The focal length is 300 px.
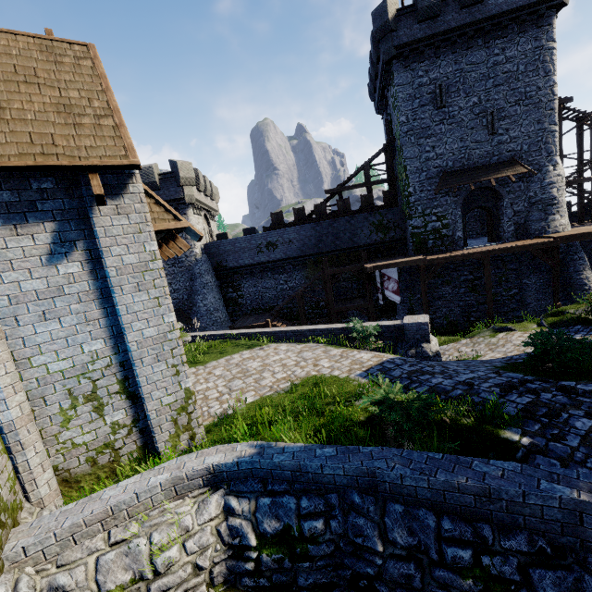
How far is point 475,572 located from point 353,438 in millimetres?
2366

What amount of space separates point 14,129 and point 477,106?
82.6ft

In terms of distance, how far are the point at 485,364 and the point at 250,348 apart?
889cm

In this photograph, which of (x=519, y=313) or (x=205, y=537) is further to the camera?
(x=519, y=313)

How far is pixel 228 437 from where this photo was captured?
6.72 m

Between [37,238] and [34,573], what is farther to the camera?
[37,238]

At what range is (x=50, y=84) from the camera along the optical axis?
5.61 m

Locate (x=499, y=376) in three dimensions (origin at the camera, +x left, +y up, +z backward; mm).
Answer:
(-5297, -2088, -7723)

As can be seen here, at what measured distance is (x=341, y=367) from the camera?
30.4 feet

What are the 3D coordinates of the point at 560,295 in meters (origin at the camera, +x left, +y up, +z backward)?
(-18.40, 0.03, -20.62)

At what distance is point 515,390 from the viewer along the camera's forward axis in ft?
21.9

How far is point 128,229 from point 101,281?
44.0 inches

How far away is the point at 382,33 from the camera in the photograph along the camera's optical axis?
20.2 meters

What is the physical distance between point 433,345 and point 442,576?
934cm

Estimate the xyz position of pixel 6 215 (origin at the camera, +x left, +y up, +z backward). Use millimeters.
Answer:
(4814, 1344, -4914)

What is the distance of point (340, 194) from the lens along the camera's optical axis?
26344mm

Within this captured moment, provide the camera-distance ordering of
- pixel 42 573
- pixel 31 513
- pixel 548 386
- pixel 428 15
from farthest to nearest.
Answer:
pixel 428 15, pixel 548 386, pixel 31 513, pixel 42 573

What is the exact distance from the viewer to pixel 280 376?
31.0 ft

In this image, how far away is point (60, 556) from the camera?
4227 millimetres

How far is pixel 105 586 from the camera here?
13.3 feet

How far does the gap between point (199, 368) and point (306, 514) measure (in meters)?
7.89

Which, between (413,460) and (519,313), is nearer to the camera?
(413,460)

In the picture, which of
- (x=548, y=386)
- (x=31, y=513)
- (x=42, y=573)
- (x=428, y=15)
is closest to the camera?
(x=42, y=573)
